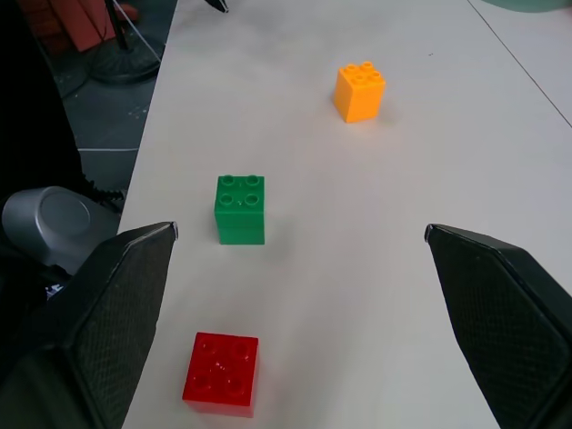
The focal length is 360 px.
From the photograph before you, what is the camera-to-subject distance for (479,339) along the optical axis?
7.6 cm

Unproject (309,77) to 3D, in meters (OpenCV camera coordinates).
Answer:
(0.024, -0.139, 0.364)

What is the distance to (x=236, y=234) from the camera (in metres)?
0.235

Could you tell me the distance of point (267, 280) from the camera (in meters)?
0.229

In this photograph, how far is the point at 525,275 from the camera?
67 millimetres

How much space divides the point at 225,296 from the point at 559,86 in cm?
38.7

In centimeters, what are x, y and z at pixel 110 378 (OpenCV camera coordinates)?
(-3.1, 2.9, 6.3)

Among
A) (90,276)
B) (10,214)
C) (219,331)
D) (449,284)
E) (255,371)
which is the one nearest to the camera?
(90,276)

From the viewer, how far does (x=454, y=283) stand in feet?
0.288

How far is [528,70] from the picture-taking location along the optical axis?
1.243 ft

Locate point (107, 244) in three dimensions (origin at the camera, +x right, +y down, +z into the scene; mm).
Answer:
(-38, 6, 76)

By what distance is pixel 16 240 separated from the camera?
0.361 m

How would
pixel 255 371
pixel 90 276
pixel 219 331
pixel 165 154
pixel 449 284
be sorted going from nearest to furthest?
pixel 90 276, pixel 449 284, pixel 255 371, pixel 219 331, pixel 165 154

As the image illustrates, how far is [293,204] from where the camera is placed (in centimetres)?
26.6

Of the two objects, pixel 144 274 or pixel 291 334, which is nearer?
pixel 144 274

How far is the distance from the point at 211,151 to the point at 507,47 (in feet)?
1.177

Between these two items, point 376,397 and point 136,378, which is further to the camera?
point 376,397

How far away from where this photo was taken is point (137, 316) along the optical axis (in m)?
0.074

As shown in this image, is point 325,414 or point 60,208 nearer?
point 325,414

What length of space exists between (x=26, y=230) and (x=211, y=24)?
0.312 meters

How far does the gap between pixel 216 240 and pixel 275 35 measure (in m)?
0.281

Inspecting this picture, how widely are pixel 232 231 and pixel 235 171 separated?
0.071 meters

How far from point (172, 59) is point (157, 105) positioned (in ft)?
0.262
